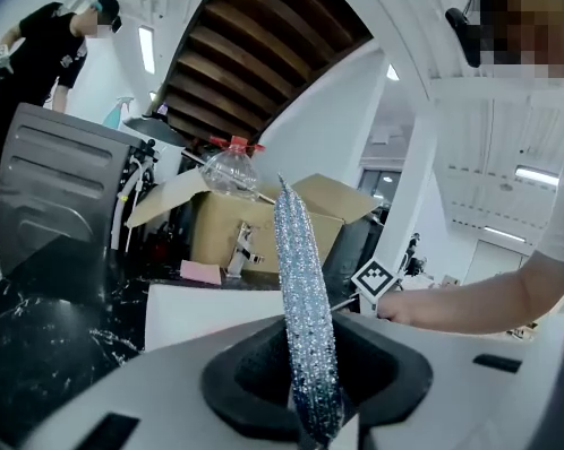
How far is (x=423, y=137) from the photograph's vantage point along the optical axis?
4.343 ft

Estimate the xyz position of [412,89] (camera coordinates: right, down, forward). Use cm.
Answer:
(120.6, -133.8, 109.0)

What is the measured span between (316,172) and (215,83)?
1.460 meters

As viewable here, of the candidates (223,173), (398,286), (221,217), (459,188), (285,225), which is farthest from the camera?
(459,188)

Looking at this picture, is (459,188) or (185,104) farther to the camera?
(459,188)

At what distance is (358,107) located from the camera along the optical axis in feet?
3.417

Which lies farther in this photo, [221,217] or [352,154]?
[352,154]

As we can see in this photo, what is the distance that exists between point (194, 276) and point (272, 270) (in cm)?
29.8

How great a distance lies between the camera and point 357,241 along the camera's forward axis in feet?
4.511

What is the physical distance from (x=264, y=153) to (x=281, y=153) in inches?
18.98

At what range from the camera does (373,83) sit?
3.193 ft

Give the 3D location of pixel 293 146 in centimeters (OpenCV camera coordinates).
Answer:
(10.4, -78.4, 160.7)

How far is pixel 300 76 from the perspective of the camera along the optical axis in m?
1.379

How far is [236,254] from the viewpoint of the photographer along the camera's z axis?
49.4 cm

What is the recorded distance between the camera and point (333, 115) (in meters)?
1.241

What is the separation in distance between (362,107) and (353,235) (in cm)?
100.1

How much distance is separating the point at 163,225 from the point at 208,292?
2.495 feet

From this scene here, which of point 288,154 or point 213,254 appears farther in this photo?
point 288,154

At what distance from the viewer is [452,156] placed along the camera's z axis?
179.2cm

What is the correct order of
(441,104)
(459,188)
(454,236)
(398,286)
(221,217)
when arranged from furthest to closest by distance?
1. (454,236)
2. (459,188)
3. (441,104)
4. (221,217)
5. (398,286)

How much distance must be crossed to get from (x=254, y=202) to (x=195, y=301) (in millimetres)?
313

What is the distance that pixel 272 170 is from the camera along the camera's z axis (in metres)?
1.841

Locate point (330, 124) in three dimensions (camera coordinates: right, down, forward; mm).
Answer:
(375, -832, 1248)
